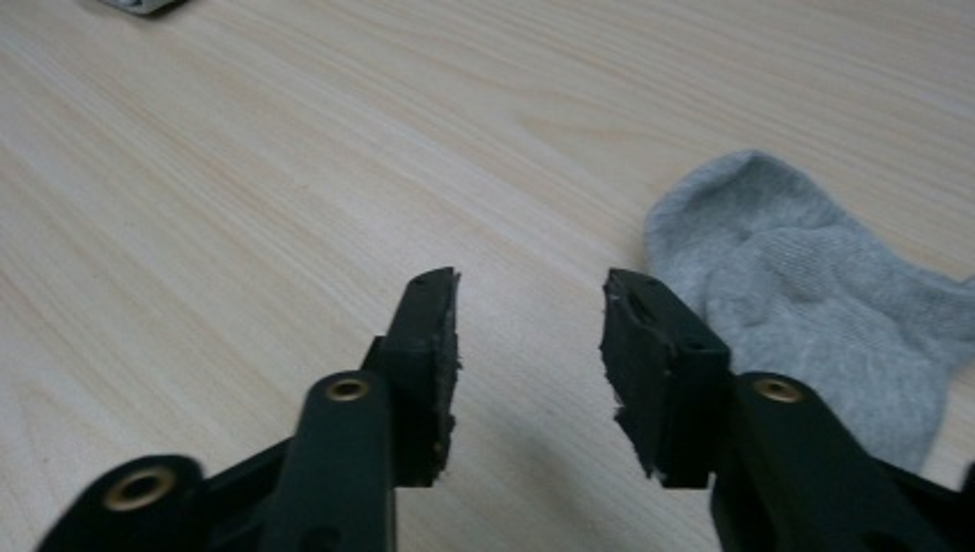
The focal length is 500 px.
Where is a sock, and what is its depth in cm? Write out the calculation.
Position in the image: (831, 316)
Edges: (658, 203), (948, 382)
Apparent size = sqrt((948 - 658)**2 + (382 - 203)**2) = 341 px
Actual size ~ 9.5 cm
Depth = focal length * actual size / apparent size = 500 * 9.5 / 341 = 13.9 cm
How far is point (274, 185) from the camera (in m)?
0.181
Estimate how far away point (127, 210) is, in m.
0.173
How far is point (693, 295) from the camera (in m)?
0.155
